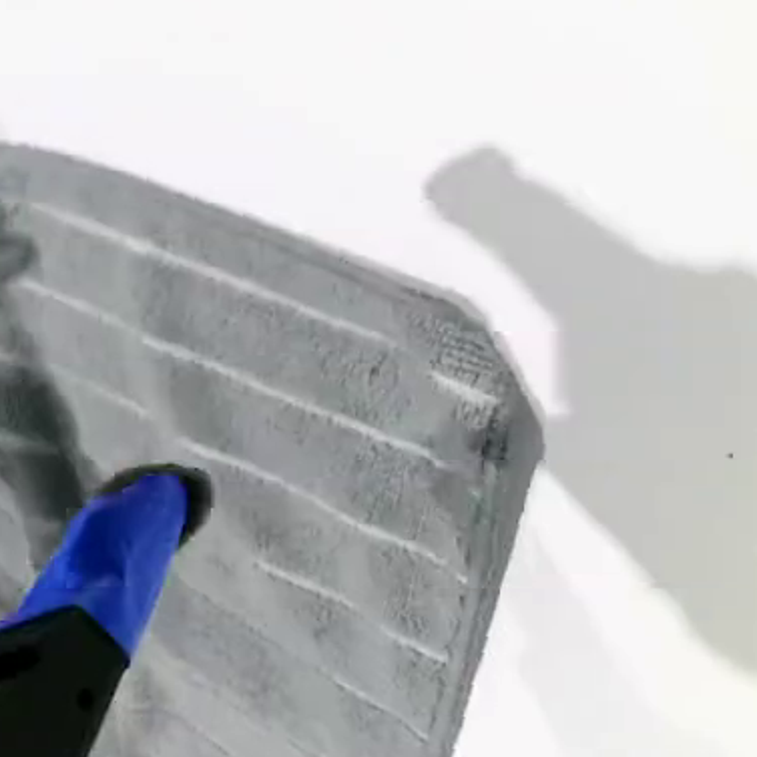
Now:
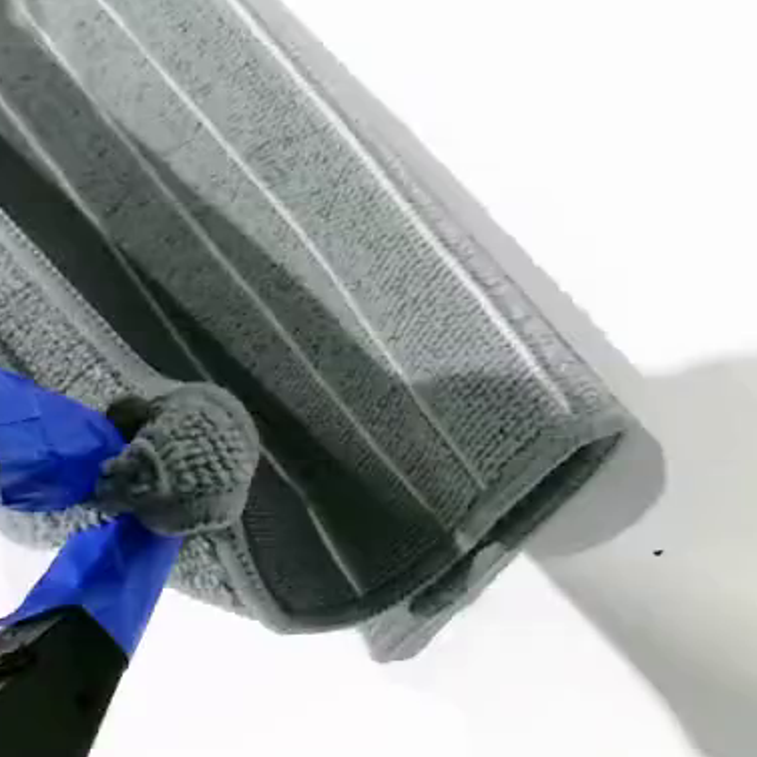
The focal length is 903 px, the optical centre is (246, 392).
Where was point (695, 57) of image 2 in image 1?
[508, 676]
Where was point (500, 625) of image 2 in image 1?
out of view
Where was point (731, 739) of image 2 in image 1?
out of view
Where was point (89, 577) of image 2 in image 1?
on the gripper
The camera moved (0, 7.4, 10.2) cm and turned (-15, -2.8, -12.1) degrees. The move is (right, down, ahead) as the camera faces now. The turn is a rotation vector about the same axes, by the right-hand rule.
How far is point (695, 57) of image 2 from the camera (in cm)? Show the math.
In image 1: (508, 676)
Lens distortion: small
With the camera's turn undone = (508, 676) rotated by (15, 2.8, 12.1) degrees = (502, 485)
Disparity in y = 485 - 57 = 428 px
Pixels from centre = 485 - 392 = 93 px
Depth = (focal length × move down - pixels from centre × move ahead) / disparity = (903 × 7.4 - 93 × 10.2) / 428 = (6682.2 - 948.6) / 428 = 5733.6 / 428 = 13.4 cm
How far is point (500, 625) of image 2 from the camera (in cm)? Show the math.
In image 1: out of view, so can't triangulate
Depth by eye ≈ 19.2 cm
